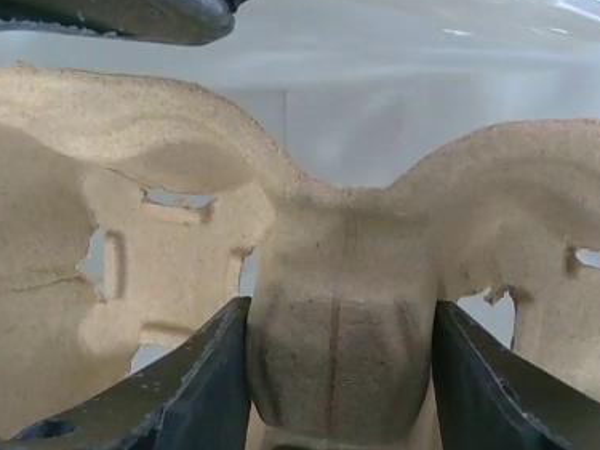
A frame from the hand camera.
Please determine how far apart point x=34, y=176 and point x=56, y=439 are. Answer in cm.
9 centimeters.
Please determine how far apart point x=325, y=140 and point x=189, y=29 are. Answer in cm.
27 centimeters.
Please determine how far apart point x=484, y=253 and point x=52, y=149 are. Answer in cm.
10 centimeters.
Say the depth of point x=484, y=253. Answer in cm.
14 centimeters.
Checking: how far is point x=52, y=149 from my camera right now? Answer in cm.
14 centimeters.
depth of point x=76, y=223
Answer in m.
0.16 meters.
